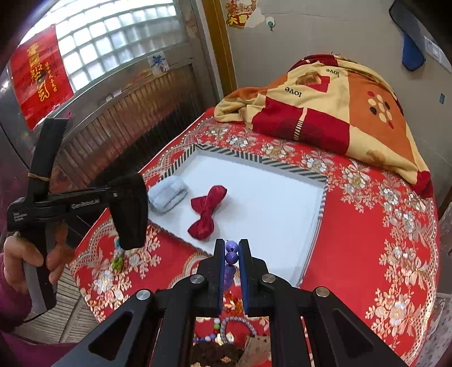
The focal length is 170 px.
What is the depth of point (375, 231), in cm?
25.2
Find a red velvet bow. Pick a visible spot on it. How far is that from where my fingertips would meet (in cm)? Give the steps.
Where the fingertips would meet: at (229, 247), depth ≈ 12.9 cm
Red velvet bow: at (204, 205), depth ≈ 32.2 cm
Ahead = object depth − fingertip depth = 32.2 − 12.9 = 19.3 cm
Right of the fingertips ≈ -4.3 cm
Down from the fingertips ≈ -2.6 cm
Straight-line distance = √(ahead² + right² + down²) = √(19.3² + (-4.3)² + (-2.6)²) = 19.9 cm
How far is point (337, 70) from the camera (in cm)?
42.4
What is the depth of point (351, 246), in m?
0.251
